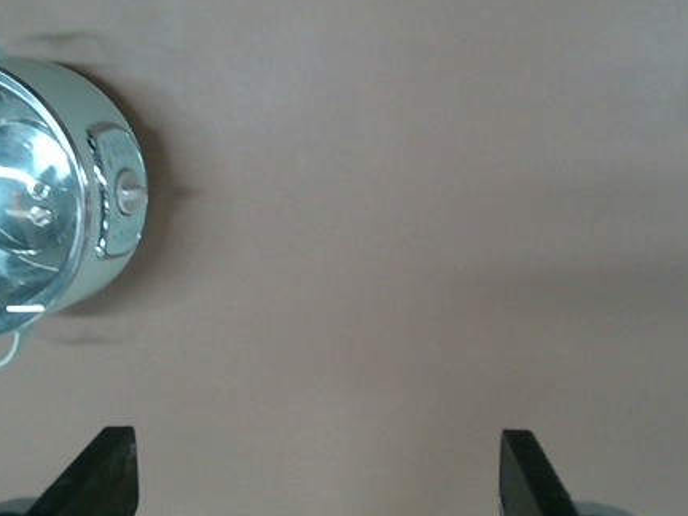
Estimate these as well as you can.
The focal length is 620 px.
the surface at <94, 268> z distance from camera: 0.55 metres
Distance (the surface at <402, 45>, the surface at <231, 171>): 0.21 metres
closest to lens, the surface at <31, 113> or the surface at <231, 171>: The surface at <31, 113>
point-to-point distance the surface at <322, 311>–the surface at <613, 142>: 0.33 metres
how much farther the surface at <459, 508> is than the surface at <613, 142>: 0.10 metres
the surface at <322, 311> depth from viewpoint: 0.64 metres
